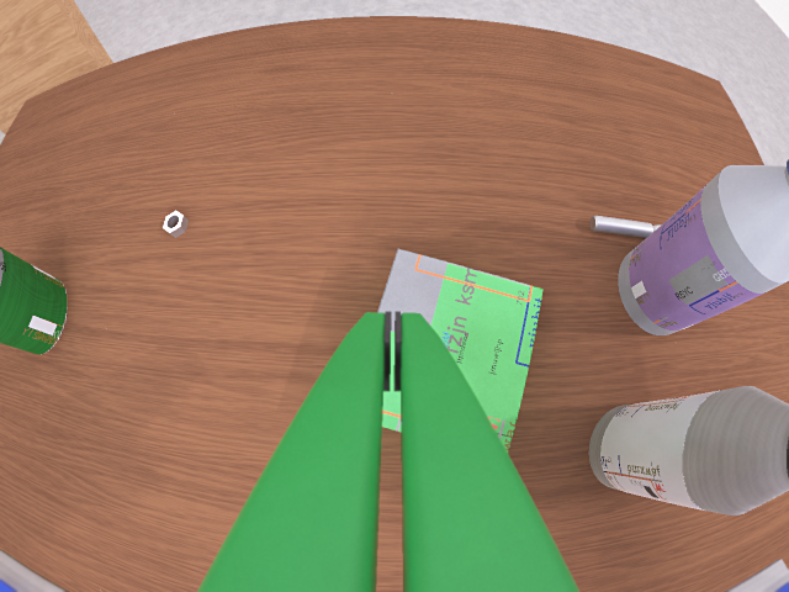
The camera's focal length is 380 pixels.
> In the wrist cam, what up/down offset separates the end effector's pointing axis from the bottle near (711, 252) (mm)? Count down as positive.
-22
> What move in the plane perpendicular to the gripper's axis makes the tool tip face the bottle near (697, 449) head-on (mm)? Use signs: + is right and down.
[116, 39]
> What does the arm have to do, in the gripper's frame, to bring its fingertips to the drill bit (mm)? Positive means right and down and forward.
[157, -12, 128]
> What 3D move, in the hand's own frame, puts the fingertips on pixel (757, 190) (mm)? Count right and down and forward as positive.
[161, -56, 17]
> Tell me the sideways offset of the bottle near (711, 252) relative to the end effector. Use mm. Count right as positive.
152
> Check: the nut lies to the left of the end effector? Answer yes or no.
Yes
